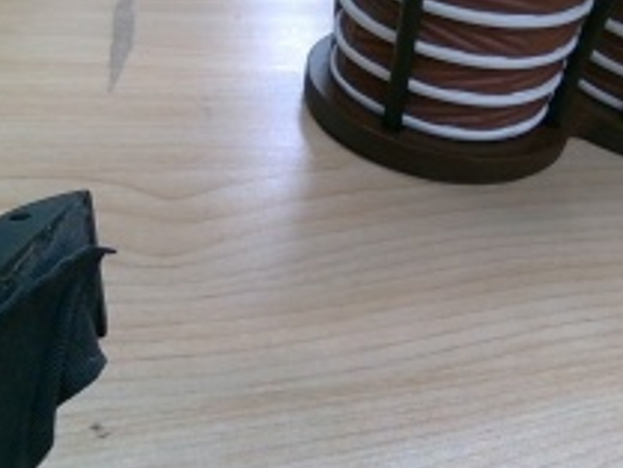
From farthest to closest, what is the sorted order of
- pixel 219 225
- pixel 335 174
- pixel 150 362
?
pixel 335 174 > pixel 219 225 > pixel 150 362

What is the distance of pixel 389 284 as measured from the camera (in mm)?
187

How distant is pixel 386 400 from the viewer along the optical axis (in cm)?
15.7

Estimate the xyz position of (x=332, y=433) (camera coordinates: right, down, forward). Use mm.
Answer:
(5, 45, 149)

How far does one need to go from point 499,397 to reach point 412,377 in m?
0.022

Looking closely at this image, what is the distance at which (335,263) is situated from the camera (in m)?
0.191

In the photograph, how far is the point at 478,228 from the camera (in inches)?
8.32

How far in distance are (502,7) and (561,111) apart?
0.212ft

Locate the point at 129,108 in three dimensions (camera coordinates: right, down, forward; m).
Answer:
(-0.067, -0.047, 0.240)

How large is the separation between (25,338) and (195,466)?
0.076 meters

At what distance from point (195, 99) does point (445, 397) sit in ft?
0.496

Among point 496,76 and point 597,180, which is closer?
point 496,76

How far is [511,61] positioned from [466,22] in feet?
0.069

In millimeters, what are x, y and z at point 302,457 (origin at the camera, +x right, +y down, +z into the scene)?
(-2, 49, 144)

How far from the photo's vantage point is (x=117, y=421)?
14.5cm

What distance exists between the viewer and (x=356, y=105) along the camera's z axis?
9.23 inches

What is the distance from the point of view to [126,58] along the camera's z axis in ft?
0.886

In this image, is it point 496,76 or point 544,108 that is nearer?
point 496,76

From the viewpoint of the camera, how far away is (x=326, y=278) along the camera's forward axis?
186 mm

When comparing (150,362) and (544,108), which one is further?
(544,108)

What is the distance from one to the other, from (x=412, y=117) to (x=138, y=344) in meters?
0.119

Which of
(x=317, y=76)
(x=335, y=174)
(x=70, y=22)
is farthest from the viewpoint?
(x=70, y=22)

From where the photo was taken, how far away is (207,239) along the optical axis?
0.192 meters
